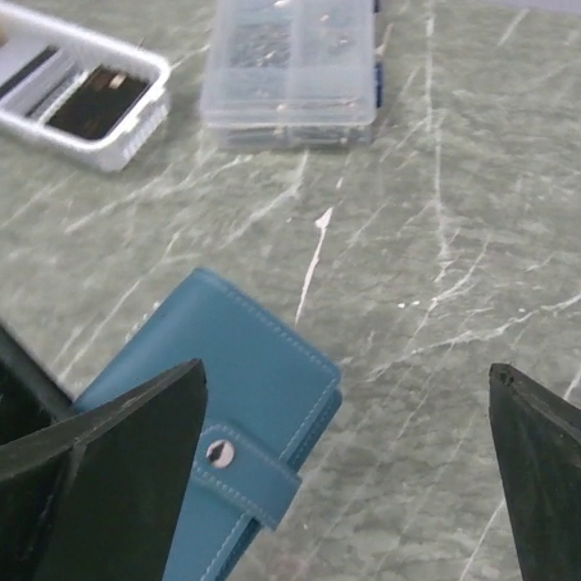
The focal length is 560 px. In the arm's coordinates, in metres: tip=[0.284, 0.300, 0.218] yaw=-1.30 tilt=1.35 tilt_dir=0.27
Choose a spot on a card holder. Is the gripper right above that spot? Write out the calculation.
Card holder: pixel (272, 377)
Going straight down, the gripper lands at: (366, 497)
Error right in the picture ~ -0.032 m
Error up in the picture ~ 0.023 m
Picture right, in the arm's axes = (cos(yaw), sin(yaw)) = (cos(-1.30), sin(-1.30)) = (0.267, -0.964)
Picture up, in the arm's axes = (-sin(yaw), cos(yaw)) = (0.964, 0.267)
Move = error right * picture right + error up * picture up = -0.032 * (0.267, -0.964) + 0.023 * (0.964, 0.267) = (0.014, 0.037) m
Goal = tip + move = (0.284, 0.300) + (0.014, 0.037) = (0.298, 0.337) m
Distance to move = sqrt(0.014**2 + 0.037**2) = 0.040 m
Lined up (within 0.02 m)? 0.040 >= 0.02, so no
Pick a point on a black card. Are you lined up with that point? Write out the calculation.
Black card: pixel (95, 108)
Going straight down, the gripper lands at: (366, 497)
Error right in the picture ~ -0.219 m
Error up in the picture ~ 0.298 m
Picture right, in the arm's axes = (cos(yaw), sin(yaw)) = (cos(-1.30), sin(-1.30)) = (0.267, -0.964)
Picture up, in the arm's axes = (-sin(yaw), cos(yaw)) = (0.964, 0.267)
Move = error right * picture right + error up * picture up = -0.219 * (0.267, -0.964) + 0.298 * (0.964, 0.267) = (0.229, 0.291) m
Goal = tip + move = (0.284, 0.300) + (0.229, 0.291) = (0.513, 0.591) m
Distance to move = sqrt(0.229**2 + 0.291**2) = 0.370 m
Lined up (within 0.02 m)? 0.370 >= 0.02, so no
